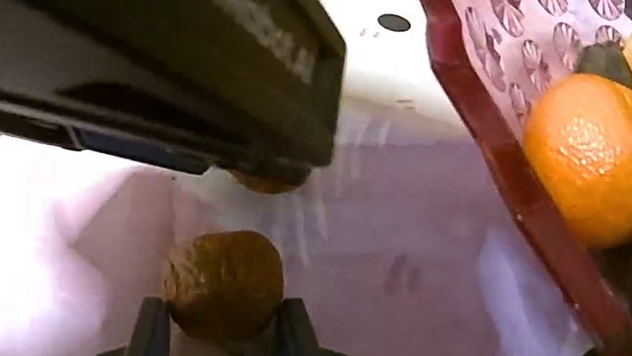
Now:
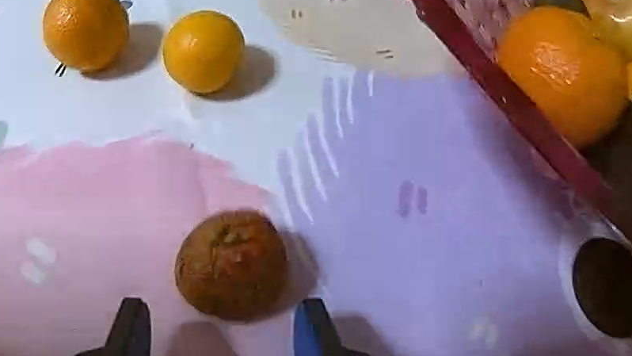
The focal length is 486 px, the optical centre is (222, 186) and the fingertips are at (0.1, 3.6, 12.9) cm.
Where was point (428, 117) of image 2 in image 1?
[439, 183]
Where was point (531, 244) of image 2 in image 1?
[530, 346]
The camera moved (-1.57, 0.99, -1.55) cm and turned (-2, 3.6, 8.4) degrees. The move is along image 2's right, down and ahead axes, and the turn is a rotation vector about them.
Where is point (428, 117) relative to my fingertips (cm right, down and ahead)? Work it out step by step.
Same point in image 1: (439, 183)
Lens distortion: large, but it has little effect on this depth
With the camera's turn undone = (439, 183) rotated by (2, -3.6, -8.4) degrees = (400, 138)
Parallax in x = 400 − 428 = -28 px
Pixels from centre = 400 − 222 = 178 px
Depth = (focal length × move right − pixels from centre × move ahead) ÷ parallax = (486 × (-1.57) − 178 × (-1.55)) ÷ (-28) = (-763.02 − (-275.9)) ÷ (-28) = -487.12 ÷ (-28) = 17.4 cm
Right of the camera ≈ 7.9 cm
Down from the camera ≈ -2.6 cm
From the fingertips = (right, down, depth) − fingertips = (7.9, -2.6, 17.4) − (0.1, 3.6, 12.9) = (7.8, -6.2, 4.5) cm
Between the fingers? no
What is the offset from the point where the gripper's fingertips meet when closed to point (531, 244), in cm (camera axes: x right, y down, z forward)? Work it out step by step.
Same point in image 1: (530, 346)
Lens distortion: too large to triangulate
Depth ≈ 14.4 cm
Right of the camera ≈ 10.8 cm
Down from the camera ≈ 2.0 cm
From the fingertips = (right, down, depth) − fingertips = (10.8, 2.0, 14.4) − (0.1, 3.6, 12.9) = (10.7, -1.6, 1.5) cm
Between the fingers? no
